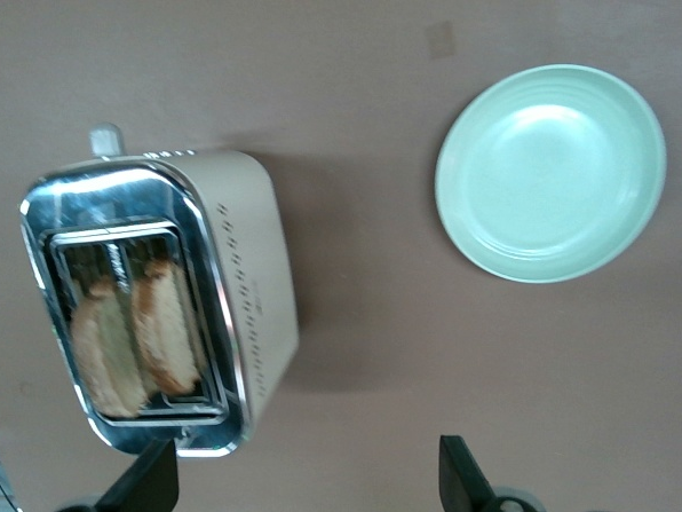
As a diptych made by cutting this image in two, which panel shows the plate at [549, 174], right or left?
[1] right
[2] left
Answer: [1]
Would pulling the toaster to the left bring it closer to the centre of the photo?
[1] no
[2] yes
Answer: [1]
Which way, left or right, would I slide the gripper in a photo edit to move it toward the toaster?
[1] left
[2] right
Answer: [1]
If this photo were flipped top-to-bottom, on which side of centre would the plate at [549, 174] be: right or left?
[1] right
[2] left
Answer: [1]
